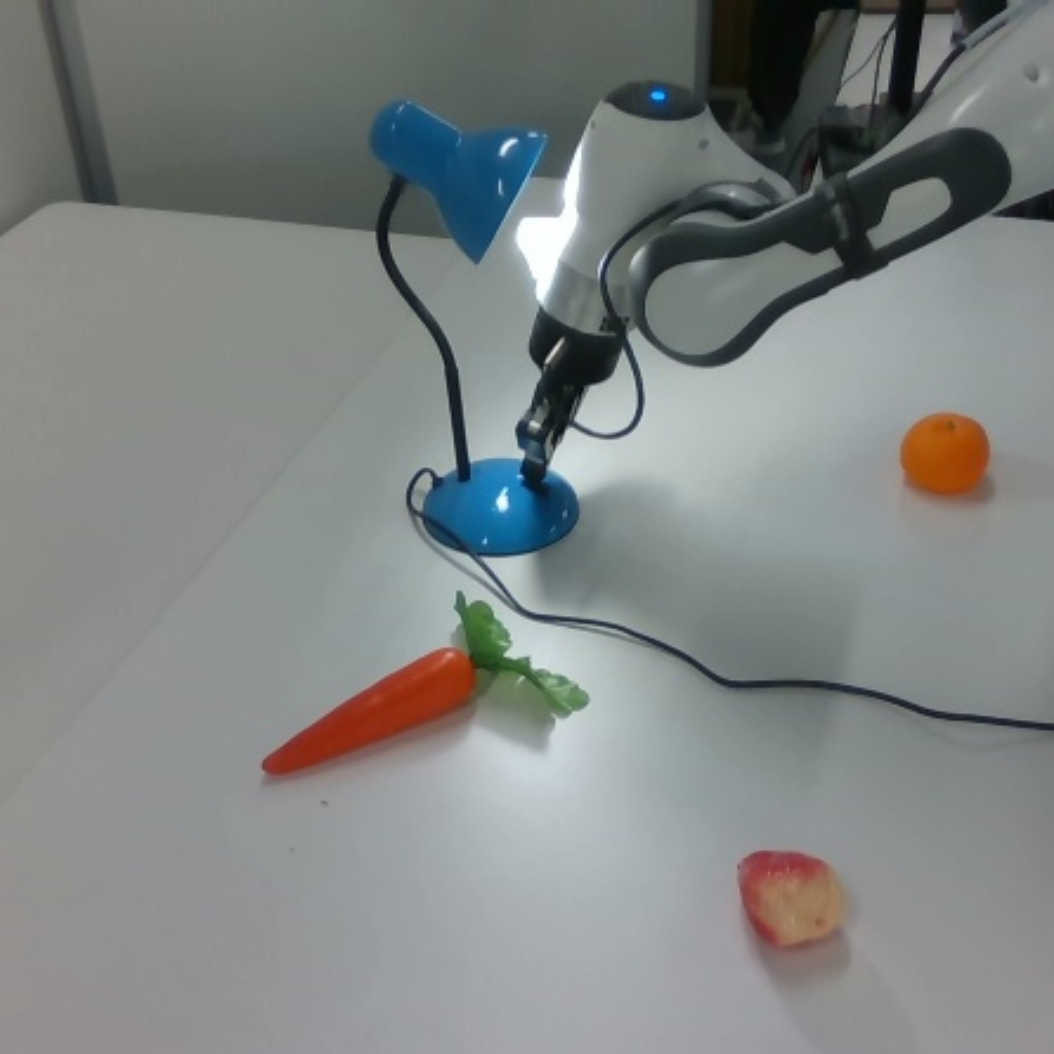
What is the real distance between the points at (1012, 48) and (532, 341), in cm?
41.6
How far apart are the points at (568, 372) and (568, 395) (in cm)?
4.0
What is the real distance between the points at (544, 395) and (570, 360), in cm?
4.3
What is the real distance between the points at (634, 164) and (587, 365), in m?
0.177
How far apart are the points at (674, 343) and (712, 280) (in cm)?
5.3
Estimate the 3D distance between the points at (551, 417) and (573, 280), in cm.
13.2
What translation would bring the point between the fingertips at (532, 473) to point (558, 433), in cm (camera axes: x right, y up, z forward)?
2.1, 3.0, -5.9
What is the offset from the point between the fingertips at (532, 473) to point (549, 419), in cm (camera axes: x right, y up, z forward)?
1.3, 3.9, -8.3
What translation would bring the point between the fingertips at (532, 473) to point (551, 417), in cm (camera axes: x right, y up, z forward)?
1.4, 4.0, -8.9
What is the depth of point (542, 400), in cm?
115.6
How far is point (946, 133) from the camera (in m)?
0.878
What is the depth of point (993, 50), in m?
0.888
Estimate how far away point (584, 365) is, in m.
1.127
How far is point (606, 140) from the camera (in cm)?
100.5
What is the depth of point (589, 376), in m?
1.138
